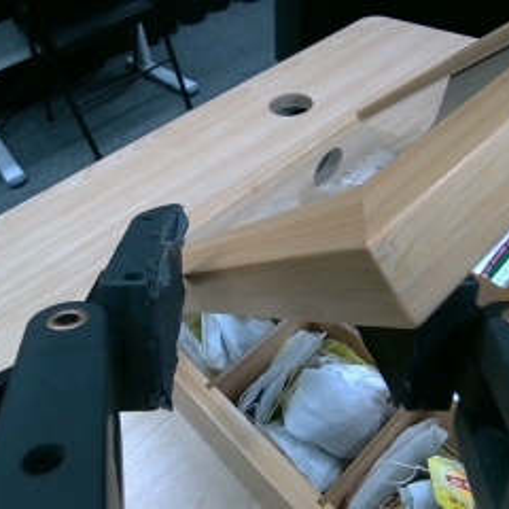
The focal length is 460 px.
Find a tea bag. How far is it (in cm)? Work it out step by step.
Pixel: (418, 442)
Endpoints: (384, 453), (407, 479)
Apparent size = √((407 - 384)² + (479 - 453)²) = 35 px
Physical size ≈ 1.5 cm
Distance from the camera = focal length × physical size / apparent size = 460 × 1.5 / 35 = 19.7 cm
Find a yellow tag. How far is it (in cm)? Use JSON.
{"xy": [446, 469], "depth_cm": 19.5}
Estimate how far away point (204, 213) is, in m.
0.412
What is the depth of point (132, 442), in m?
0.278
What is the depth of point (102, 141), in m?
1.800
